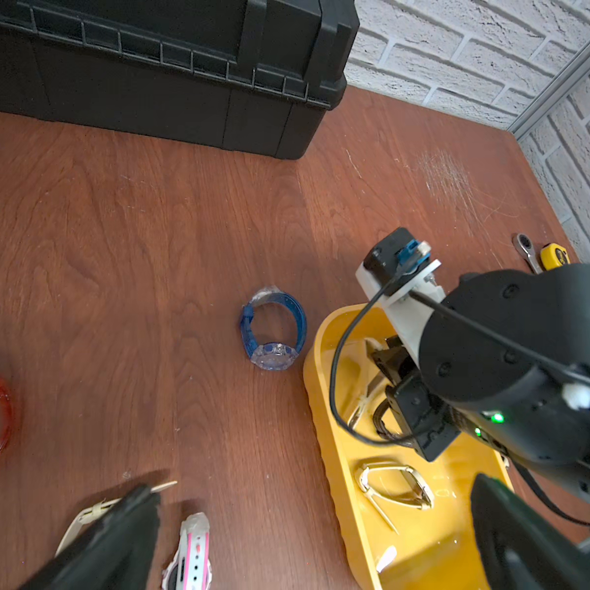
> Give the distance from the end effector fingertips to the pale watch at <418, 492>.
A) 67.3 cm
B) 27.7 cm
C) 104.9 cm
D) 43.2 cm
B) 27.7 cm
